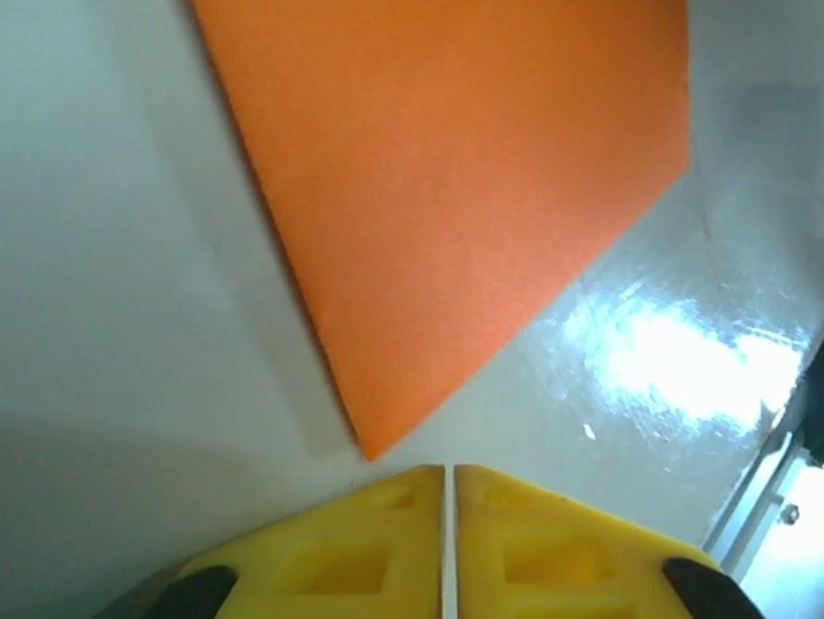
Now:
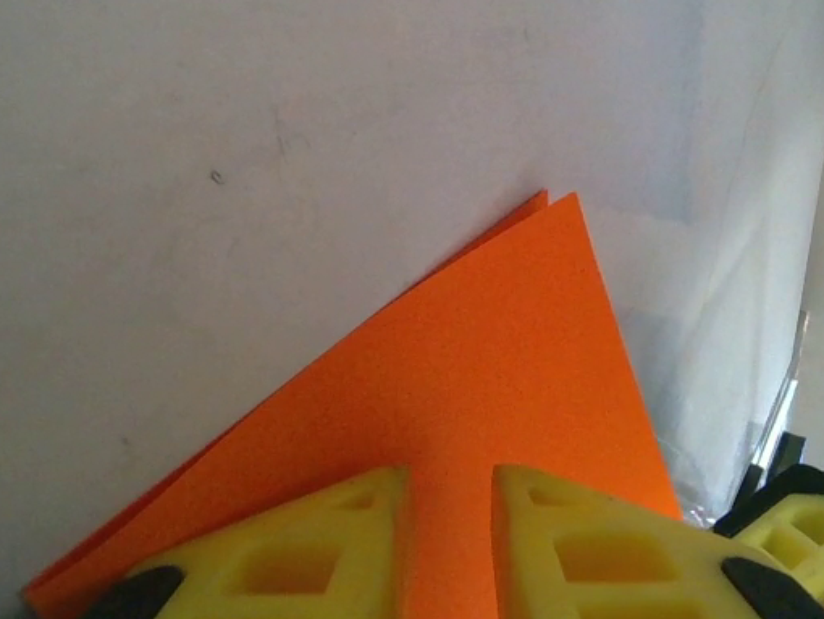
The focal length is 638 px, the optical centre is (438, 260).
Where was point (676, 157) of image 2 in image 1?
out of view
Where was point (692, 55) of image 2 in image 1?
out of view
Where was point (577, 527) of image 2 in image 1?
on the gripper
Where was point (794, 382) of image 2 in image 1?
out of view
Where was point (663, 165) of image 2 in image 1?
out of view
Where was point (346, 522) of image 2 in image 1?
on the gripper
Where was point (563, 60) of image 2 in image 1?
out of view
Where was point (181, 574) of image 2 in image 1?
on the gripper
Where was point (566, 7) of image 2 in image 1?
out of view
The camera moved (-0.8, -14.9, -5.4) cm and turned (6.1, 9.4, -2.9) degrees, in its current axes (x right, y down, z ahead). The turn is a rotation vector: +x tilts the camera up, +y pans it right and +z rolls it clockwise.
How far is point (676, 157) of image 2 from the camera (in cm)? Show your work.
Match in image 1: out of view, so can't triangulate
Depth ≈ 18.5 cm
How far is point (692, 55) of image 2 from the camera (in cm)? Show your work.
Match in image 1: out of view, so can't triangulate
Depth ≈ 17.9 cm
